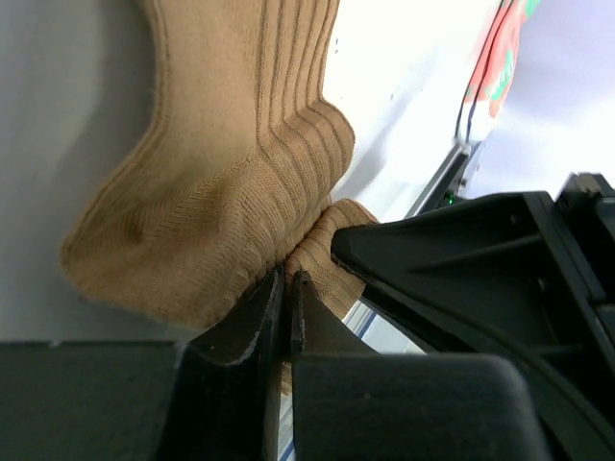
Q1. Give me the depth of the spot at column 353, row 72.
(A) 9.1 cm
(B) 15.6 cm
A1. (B) 15.6 cm

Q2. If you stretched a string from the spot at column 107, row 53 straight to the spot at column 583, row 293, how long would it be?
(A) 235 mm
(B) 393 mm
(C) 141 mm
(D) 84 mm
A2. (C) 141 mm

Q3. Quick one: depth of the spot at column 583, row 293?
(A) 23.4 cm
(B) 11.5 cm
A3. (B) 11.5 cm

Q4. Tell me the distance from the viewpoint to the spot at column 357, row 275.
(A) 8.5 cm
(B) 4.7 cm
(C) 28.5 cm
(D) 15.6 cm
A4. (D) 15.6 cm

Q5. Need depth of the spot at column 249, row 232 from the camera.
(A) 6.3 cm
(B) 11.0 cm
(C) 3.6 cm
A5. (B) 11.0 cm

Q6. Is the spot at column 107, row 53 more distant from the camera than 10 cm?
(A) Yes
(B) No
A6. (B) No

